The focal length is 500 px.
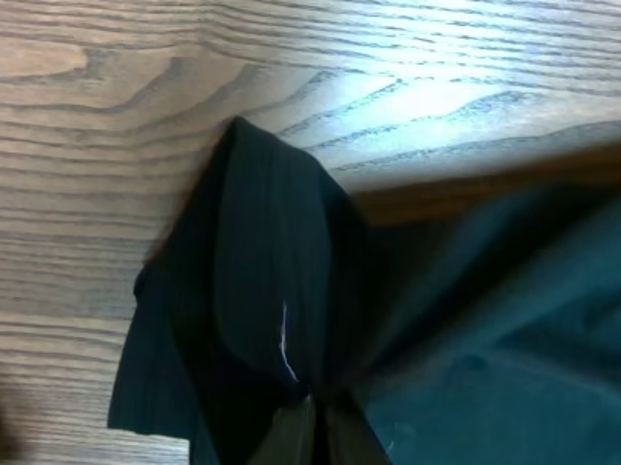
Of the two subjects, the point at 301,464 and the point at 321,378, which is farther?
the point at 321,378

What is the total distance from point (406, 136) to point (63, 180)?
15.2cm

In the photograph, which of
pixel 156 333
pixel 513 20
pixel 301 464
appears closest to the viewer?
pixel 301 464

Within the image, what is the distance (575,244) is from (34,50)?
0.246 metres

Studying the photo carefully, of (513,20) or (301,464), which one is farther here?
(513,20)

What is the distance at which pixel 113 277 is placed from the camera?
23.3 cm

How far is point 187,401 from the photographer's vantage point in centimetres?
23.9

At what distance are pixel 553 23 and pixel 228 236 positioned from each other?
0.166m

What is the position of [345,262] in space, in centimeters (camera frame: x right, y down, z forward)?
(1.6, 1.4, 22.8)

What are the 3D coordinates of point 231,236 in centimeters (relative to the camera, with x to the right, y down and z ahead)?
(-3.4, 0.2, 21.9)

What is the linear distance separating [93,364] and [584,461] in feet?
0.820

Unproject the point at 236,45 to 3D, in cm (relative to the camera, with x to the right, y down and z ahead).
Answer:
(-3.1, -7.8, 20.9)

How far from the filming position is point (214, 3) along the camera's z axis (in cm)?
20.5

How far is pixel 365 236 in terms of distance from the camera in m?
0.228

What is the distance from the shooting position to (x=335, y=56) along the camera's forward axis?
21.1 centimetres

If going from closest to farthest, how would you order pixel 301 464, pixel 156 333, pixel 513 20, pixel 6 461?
pixel 301 464 → pixel 513 20 → pixel 156 333 → pixel 6 461

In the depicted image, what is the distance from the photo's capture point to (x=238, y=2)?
0.205m

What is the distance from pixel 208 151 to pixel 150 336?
0.091 metres

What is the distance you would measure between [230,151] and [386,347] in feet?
0.374

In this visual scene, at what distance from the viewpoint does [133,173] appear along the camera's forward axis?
22.1cm

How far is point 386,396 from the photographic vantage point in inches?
9.43

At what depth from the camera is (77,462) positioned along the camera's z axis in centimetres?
25.8

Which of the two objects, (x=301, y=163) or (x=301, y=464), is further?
(x=301, y=163)
